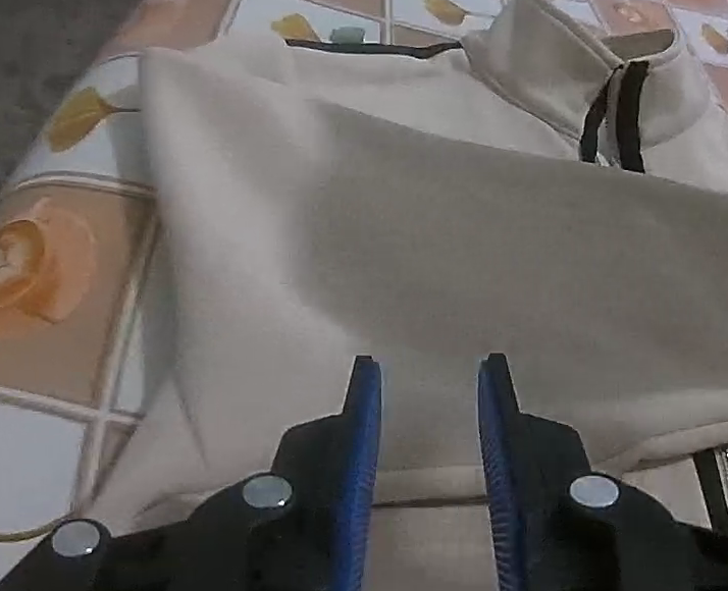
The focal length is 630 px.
Is a cream zip jacket in the frame? Yes or no?
yes

What's the z-distance of point (495, 133) from the camera? Reply in plain English.
Looking through the camera, point (495, 133) is about 323 millimetres away.

Compare point (330, 9) with point (485, 140): which one is closer to the camera? Reply in plain English.
For point (330, 9) versus point (485, 140), closer to the camera is point (485, 140).

